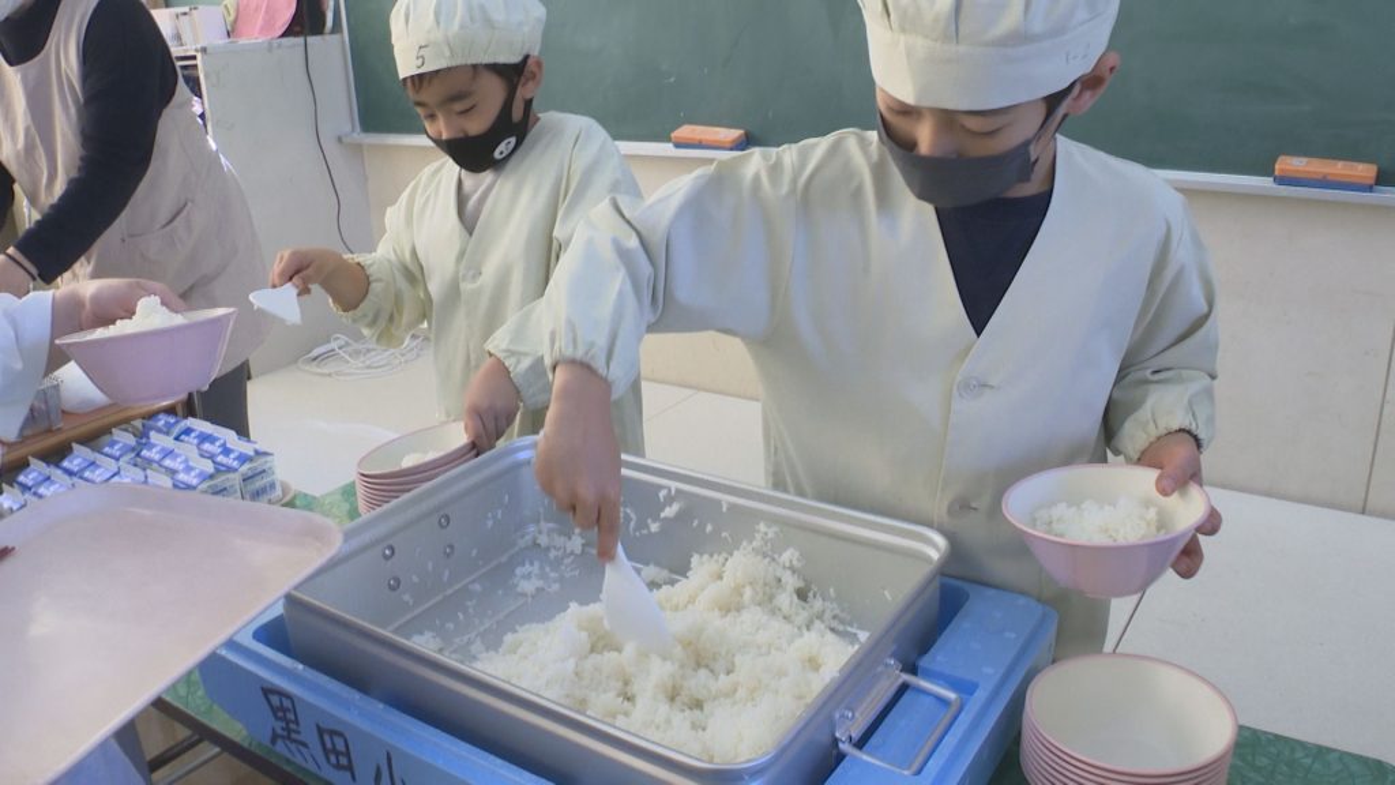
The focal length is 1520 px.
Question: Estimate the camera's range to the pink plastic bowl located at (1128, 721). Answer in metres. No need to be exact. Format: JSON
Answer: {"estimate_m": 0.97}

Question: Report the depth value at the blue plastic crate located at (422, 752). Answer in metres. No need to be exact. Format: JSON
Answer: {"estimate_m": 0.94}

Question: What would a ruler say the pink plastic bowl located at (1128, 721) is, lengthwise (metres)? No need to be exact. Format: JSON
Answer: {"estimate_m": 0.13}

